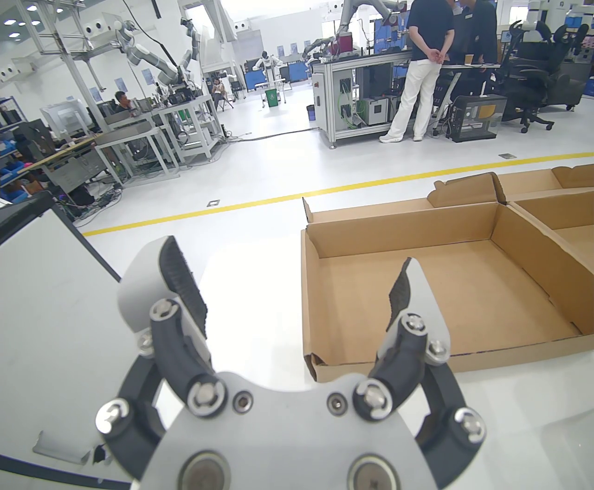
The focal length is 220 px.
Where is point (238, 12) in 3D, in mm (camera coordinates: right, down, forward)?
(-1093, -4998, 4369)

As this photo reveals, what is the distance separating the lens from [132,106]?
12.701 ft

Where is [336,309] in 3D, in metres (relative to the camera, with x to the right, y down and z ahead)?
(0.066, 0.086, 0.311)

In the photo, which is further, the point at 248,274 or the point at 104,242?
the point at 104,242

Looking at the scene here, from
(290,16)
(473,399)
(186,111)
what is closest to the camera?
(473,399)

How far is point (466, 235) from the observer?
360mm

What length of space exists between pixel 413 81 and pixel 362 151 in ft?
2.846

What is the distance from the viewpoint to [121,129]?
3080 mm

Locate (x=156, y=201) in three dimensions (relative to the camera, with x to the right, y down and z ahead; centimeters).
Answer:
(-164.9, -58.0, 269.4)

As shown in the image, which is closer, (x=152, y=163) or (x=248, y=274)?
(x=248, y=274)

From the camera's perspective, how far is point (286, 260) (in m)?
0.418

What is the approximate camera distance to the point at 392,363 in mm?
69

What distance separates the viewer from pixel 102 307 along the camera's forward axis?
0.456 meters

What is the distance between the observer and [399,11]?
2.342 metres

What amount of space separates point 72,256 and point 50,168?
3.497 meters

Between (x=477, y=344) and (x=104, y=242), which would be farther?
(x=104, y=242)

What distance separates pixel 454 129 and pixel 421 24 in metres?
1.199

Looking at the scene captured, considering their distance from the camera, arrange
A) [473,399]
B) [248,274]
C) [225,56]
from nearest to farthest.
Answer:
[473,399] < [248,274] < [225,56]

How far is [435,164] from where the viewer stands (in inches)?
86.85

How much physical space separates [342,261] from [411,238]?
4.81 inches

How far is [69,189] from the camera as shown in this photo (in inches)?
107.15

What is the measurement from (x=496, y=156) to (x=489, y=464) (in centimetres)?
301.4

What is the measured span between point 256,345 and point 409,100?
10.182 ft
